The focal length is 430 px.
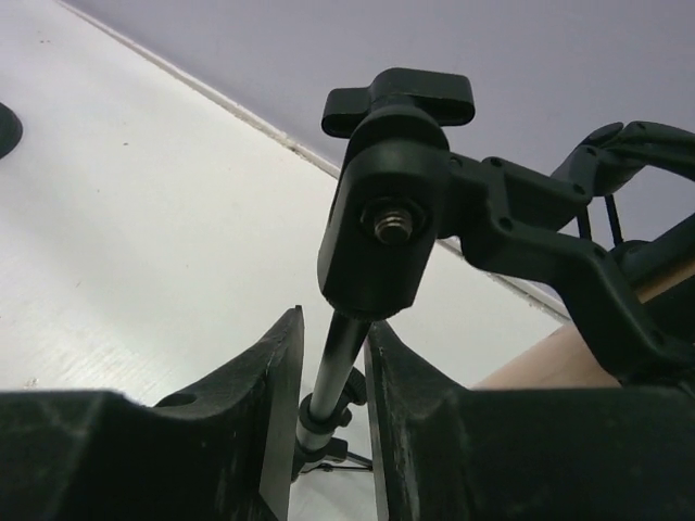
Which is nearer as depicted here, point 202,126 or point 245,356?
point 245,356

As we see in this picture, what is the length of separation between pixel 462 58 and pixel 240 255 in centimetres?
26.8

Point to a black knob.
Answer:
(400, 96)

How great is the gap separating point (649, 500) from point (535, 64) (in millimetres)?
354

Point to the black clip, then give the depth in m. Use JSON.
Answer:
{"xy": [565, 261], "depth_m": 0.129}

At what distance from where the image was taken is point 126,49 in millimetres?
584

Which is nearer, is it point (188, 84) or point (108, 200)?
point (108, 200)

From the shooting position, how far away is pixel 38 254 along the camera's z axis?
39.3 cm

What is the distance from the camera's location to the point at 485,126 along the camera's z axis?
37.5cm

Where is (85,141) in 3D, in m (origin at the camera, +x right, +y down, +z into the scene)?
(-0.301, -0.138, 0.478)

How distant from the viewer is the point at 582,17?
0.926 feet

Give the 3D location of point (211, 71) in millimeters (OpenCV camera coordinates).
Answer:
(-180, -248, 547)

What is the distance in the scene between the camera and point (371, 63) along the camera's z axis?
40.1 centimetres

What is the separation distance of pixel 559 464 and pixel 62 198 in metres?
0.513

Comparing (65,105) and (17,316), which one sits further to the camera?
(65,105)

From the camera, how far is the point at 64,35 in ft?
1.913

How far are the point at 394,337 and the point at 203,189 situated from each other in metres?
0.402

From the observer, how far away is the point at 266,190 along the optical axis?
475 millimetres

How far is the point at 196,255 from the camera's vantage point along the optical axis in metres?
0.415
